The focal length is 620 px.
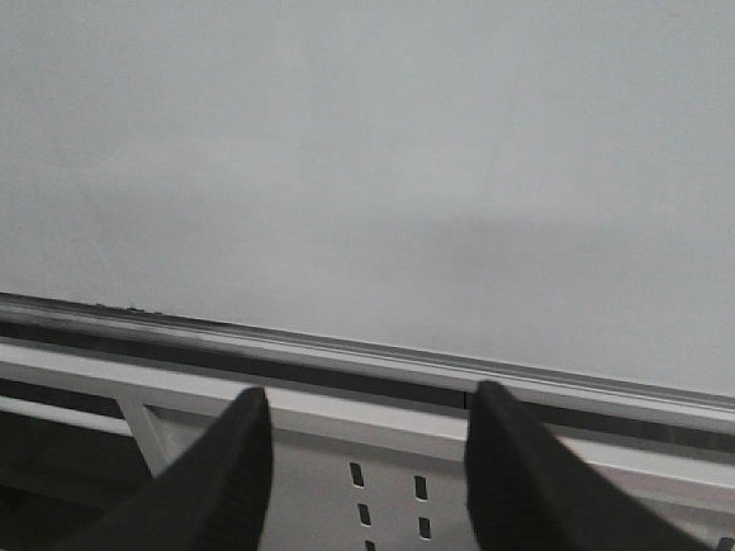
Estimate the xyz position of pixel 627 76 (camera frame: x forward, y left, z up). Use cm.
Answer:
(19.5, -8.2, 6.3)

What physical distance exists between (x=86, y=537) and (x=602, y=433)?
28.5cm

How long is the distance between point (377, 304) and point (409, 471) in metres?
0.133

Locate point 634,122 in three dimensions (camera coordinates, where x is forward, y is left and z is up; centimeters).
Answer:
(20.3, -8.8, 5.0)

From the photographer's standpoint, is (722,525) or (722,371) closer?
(722,371)

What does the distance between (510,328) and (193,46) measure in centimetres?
17.3

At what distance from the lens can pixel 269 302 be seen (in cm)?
30.5

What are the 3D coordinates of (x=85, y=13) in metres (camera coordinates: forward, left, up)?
(0.238, 0.107, 0.100)

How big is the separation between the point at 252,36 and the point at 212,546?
0.191m

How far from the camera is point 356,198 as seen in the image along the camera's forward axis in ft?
0.828

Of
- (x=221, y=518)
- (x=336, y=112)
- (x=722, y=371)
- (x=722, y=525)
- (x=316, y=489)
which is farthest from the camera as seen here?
(x=316, y=489)

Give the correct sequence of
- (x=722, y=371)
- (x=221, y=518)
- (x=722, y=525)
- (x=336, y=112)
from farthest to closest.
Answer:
(x=722, y=525), (x=722, y=371), (x=336, y=112), (x=221, y=518)

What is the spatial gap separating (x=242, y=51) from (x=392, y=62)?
57 mm

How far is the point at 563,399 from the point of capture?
0.928 ft

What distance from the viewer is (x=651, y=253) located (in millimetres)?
230

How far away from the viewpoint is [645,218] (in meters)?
0.222

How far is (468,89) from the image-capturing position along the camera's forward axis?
0.695 ft

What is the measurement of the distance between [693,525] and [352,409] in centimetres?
18.9

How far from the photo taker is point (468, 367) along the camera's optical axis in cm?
29.3

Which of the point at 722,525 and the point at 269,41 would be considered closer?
the point at 269,41

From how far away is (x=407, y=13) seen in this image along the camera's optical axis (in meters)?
0.202

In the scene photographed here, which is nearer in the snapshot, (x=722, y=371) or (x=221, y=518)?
(x=221, y=518)

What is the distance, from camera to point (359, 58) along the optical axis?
216 mm
